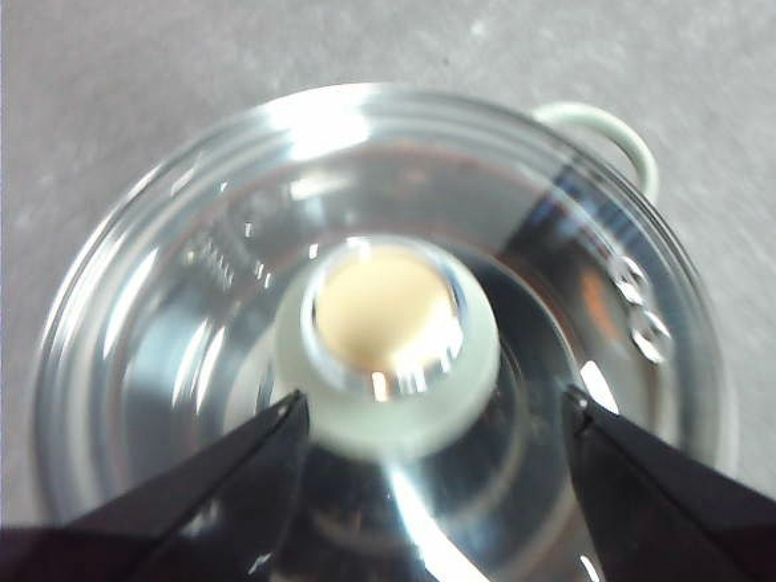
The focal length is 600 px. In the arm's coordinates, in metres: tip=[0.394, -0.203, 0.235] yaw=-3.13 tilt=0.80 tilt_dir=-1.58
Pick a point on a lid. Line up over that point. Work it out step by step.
Lid: at (405, 255)
Going straight down, the gripper lands at: (431, 451)
Offset right in the picture ≈ -0.007 m
Offset up in the picture ≈ 0.050 m
Picture right, in the arm's axes = (cos(yaw), sin(yaw)) = (cos(-3.13), sin(-3.13)) = (-1.000, -0.012)
Picture up, in the arm's axes = (-sin(yaw), cos(yaw)) = (0.012, -1.000)
Move = offset right × picture right + offset up × picture up = -0.007 × (-1.000, -0.012) + 0.050 × (0.012, -1.000) = (0.008, -0.050) m
New position = tip + move = (0.394, -0.203) + (0.008, -0.050) = (0.402, -0.253) m
Length of the move = √(0.008² + (-0.050)²) = 0.051 m
Lined up before the move (within 0.02 m)? 0.051 ≥ 0.02, so no
